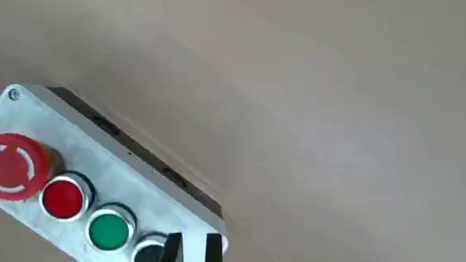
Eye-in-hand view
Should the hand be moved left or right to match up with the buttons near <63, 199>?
Easy: left.
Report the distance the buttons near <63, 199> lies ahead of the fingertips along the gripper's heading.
The buttons near <63, 199>: 0.030 m.
